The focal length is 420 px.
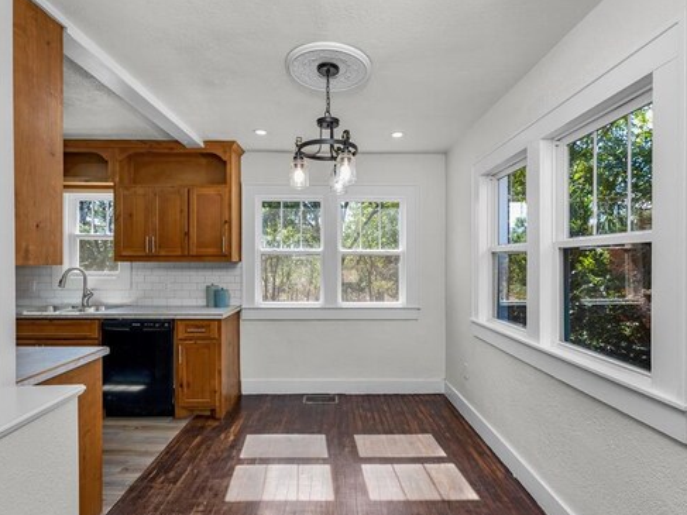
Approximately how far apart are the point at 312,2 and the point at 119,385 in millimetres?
3353

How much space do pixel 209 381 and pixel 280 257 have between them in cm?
146

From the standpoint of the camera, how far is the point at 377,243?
4.51 metres

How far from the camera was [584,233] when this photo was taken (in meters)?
2.19

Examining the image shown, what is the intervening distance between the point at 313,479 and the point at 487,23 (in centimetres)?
270

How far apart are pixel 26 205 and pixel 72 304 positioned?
309cm

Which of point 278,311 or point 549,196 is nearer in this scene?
point 549,196

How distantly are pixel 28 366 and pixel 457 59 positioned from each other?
8.63 ft

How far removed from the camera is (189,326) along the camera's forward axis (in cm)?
362

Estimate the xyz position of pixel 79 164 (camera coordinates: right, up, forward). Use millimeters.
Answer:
(-2575, 903, 4095)

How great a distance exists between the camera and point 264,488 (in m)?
2.47

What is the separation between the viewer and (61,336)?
11.5 feet

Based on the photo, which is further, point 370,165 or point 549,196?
point 370,165

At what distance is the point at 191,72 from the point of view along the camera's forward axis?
2.56 m

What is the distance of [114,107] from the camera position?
127 inches

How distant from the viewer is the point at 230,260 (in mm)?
4053

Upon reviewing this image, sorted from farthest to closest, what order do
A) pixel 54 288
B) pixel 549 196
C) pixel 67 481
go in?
pixel 54 288 → pixel 549 196 → pixel 67 481

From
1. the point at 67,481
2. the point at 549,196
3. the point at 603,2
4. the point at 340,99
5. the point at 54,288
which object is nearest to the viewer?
the point at 67,481

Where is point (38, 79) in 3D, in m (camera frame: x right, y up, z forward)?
(-1.26, 0.73, 1.74)

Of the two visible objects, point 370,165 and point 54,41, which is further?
point 370,165

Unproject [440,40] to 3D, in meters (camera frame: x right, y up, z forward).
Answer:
(0.50, 1.11, 2.21)

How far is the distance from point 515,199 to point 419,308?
5.62 ft

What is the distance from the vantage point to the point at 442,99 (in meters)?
3.02
